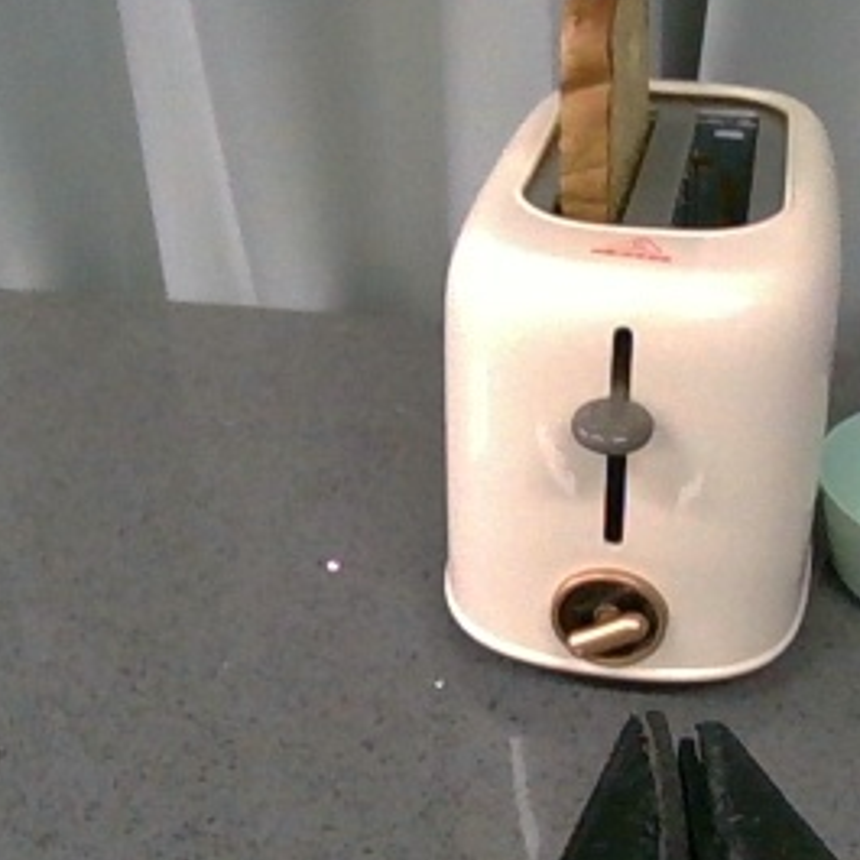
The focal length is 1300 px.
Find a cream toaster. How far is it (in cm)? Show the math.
Location: (634, 361)
Edges: (447, 365), (826, 394)
Span in pixels = sqrt((826 - 447)**2 + (394 - 365)**2) = 380 px
Physical span ~ 12.1 cm
Depth = focal length * physical span / span in pixels = 1300 * 12.1 / 380 = 41.4 cm
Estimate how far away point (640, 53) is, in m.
0.50
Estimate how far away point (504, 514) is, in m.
0.43
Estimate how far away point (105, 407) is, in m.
0.65
